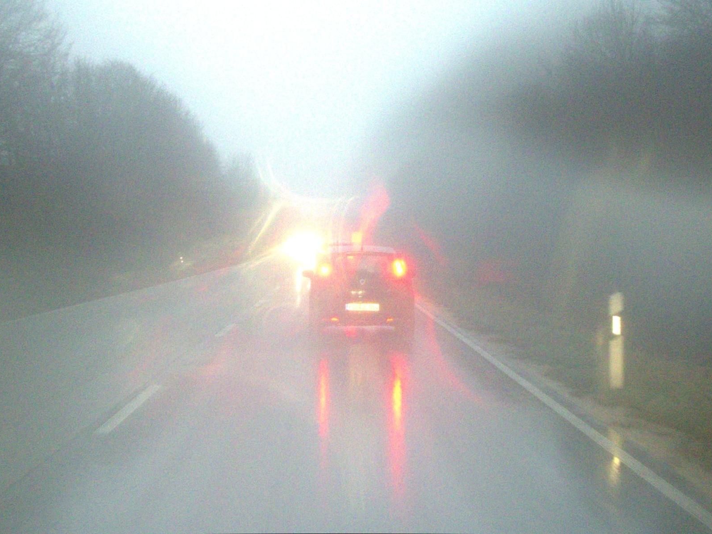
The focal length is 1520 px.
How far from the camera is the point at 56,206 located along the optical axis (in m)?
52.3

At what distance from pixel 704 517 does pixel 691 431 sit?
4057 mm

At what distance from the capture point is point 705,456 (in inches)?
440

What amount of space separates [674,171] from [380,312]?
609 inches

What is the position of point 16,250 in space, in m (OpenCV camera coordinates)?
(-10.88, -0.54, 48.67)

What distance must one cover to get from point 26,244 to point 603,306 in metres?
35.9

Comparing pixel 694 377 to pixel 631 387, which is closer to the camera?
pixel 631 387

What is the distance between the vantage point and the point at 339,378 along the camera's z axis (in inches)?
904

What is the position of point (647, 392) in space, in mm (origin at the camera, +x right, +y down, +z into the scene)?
(2896, 1238, 15219)

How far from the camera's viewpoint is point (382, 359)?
22.9 m

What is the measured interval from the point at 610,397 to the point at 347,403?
8223mm

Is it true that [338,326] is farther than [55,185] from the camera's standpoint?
No

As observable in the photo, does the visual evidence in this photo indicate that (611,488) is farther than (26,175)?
No

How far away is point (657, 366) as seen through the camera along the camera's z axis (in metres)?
15.4

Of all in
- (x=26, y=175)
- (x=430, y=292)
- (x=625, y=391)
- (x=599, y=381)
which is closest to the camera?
(x=625, y=391)

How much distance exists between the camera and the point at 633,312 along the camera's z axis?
15.5 m

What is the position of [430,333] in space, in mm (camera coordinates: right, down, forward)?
(1122, 989, 22905)

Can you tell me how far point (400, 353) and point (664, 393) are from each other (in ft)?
26.4

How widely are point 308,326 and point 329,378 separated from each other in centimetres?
84

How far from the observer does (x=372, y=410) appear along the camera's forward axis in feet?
75.0

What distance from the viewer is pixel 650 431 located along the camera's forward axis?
12.7m

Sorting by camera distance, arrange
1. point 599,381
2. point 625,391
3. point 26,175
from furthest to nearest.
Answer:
point 26,175, point 599,381, point 625,391

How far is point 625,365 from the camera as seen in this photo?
1545 centimetres
